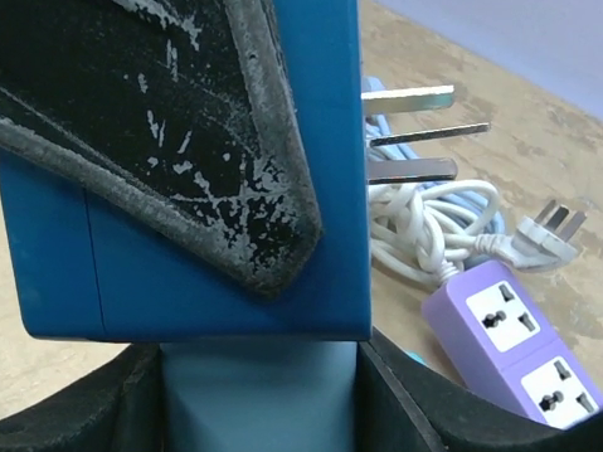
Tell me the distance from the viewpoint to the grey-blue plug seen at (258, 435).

About 10.4 centimetres from the camera.

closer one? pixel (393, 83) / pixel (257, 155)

The closer one is pixel (257, 155).

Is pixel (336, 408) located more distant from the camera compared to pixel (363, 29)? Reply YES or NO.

NO

